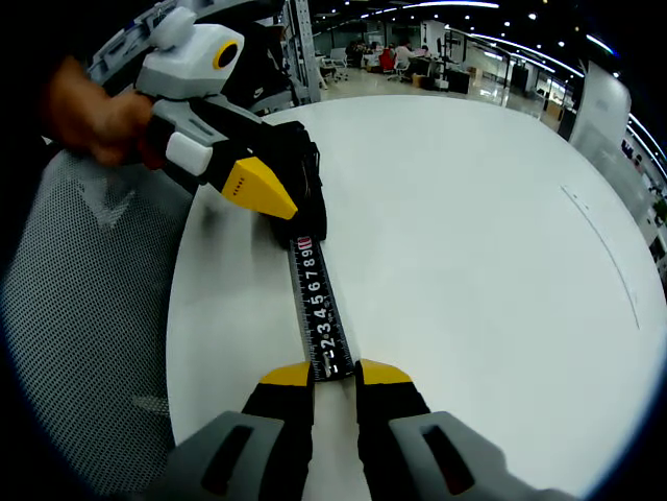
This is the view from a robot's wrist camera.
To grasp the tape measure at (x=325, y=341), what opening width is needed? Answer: Something like 2.4 centimetres.
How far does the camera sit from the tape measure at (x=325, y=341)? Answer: 12.3 centimetres from the camera.
